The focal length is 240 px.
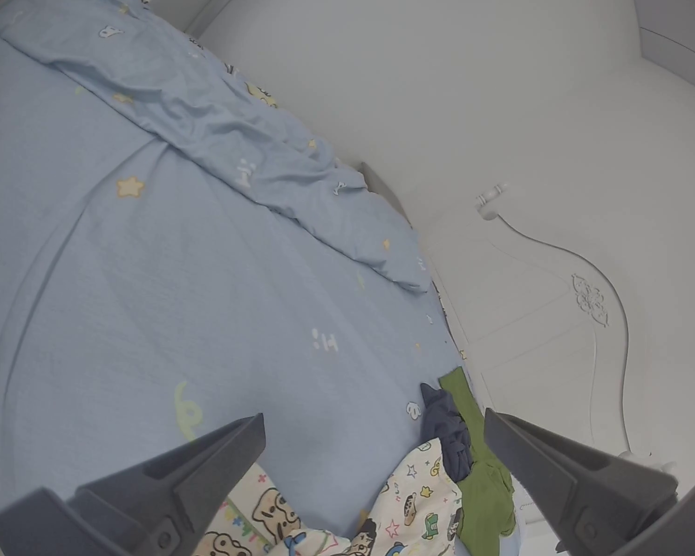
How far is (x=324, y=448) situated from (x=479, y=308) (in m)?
0.90

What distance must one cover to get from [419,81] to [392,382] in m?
1.49

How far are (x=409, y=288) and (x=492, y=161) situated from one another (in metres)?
1.06

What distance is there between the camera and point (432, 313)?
2.764 ft

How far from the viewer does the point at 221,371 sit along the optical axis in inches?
7.93

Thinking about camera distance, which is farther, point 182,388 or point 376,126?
point 376,126

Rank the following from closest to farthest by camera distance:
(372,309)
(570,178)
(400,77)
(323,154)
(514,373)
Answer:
1. (372,309)
2. (323,154)
3. (514,373)
4. (570,178)
5. (400,77)

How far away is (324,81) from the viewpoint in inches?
41.83

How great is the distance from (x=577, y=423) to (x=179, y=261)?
1.08m

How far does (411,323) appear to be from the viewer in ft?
2.04

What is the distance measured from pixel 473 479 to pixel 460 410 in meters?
0.22

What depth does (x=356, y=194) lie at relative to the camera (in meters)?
0.61

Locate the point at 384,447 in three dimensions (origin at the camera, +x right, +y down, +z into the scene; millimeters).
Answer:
(48, 242, 293)

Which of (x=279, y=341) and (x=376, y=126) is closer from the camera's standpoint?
(x=279, y=341)

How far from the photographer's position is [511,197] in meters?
1.01

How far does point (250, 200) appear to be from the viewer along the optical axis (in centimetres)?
37.3

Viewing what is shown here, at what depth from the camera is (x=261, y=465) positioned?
0.564 feet

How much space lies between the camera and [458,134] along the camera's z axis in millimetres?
1349

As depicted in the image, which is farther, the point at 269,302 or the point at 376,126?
the point at 376,126

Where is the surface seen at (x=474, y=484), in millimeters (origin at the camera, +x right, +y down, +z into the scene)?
(225, 380, 310)

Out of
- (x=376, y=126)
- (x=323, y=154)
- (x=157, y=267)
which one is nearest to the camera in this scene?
(x=157, y=267)

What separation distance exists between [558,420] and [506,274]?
0.61 m

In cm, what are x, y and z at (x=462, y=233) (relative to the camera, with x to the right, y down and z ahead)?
(57.3, -23.4, 112.0)
